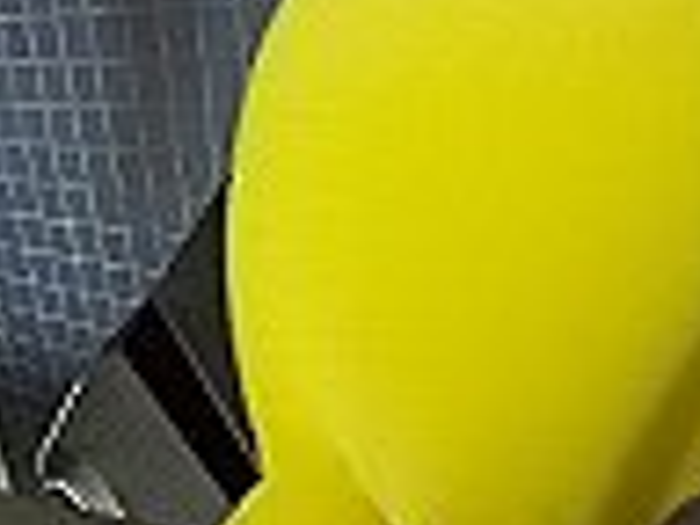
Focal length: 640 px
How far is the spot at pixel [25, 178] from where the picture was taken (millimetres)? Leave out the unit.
866

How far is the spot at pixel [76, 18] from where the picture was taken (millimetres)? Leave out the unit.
726

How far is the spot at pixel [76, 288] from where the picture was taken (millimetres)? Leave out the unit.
895

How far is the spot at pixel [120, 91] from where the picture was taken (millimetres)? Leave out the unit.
729

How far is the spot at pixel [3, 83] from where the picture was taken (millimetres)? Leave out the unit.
824

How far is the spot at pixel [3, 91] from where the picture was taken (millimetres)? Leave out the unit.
828

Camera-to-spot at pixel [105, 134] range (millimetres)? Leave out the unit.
766

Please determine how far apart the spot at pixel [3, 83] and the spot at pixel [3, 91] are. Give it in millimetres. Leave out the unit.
10

